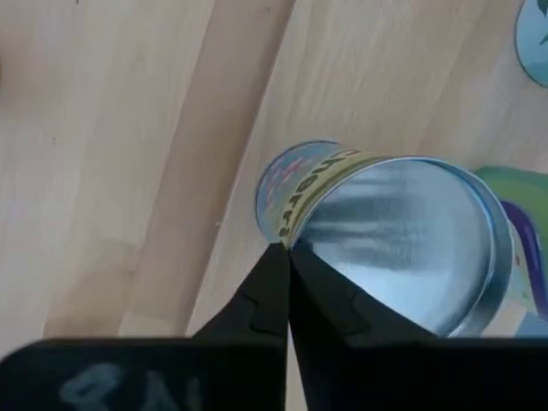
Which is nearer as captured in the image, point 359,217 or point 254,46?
point 359,217

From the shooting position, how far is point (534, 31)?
18.9cm

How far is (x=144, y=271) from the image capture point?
24.2cm

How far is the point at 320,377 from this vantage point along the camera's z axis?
7.1cm

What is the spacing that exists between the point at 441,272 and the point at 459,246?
1.1 cm

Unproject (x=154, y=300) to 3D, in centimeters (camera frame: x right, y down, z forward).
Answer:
(-8.2, 6.5, 24.7)

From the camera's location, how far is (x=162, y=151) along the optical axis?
22.6 centimetres

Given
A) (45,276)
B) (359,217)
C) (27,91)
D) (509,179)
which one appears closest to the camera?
(359,217)

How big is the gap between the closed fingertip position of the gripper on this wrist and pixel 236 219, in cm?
9.2

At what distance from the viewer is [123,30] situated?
0.207 metres

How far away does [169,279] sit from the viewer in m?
0.245

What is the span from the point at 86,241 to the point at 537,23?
0.906 ft

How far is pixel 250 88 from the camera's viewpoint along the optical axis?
22.5 cm

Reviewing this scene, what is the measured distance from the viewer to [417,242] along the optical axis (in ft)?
0.418

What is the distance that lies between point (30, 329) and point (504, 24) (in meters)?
0.337

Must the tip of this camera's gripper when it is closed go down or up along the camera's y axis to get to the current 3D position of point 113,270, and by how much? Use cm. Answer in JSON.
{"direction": "down", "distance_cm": 2.5}

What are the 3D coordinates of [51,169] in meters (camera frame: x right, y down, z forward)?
(-0.137, -0.022, 0.218)

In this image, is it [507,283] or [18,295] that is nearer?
[507,283]

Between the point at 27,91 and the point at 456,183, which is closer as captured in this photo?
the point at 456,183

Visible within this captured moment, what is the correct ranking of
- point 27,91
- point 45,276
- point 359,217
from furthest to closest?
1. point 45,276
2. point 27,91
3. point 359,217

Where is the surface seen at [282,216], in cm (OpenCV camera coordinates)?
(0.3, 0.4, 12.2)

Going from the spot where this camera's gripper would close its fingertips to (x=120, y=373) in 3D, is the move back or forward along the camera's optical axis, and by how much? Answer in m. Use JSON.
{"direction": "back", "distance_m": 0.077}

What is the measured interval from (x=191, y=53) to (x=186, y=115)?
0.120ft

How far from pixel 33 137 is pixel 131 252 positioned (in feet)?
0.304

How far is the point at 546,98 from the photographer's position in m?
0.209

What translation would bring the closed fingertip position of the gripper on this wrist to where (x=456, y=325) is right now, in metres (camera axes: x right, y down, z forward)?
(0.061, 0.024, 0.024)

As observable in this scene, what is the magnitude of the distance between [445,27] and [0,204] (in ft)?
0.900
